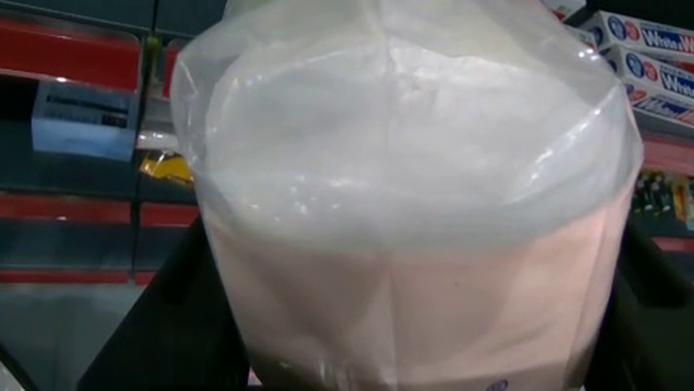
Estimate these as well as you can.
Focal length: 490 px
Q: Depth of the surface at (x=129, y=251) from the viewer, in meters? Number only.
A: 0.99
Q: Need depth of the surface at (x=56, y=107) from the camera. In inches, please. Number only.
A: 25
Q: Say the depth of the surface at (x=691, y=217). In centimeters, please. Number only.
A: 109
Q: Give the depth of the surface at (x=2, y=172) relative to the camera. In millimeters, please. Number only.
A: 636
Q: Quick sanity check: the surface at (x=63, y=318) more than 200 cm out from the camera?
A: No.
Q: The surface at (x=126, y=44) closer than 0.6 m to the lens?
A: Yes.
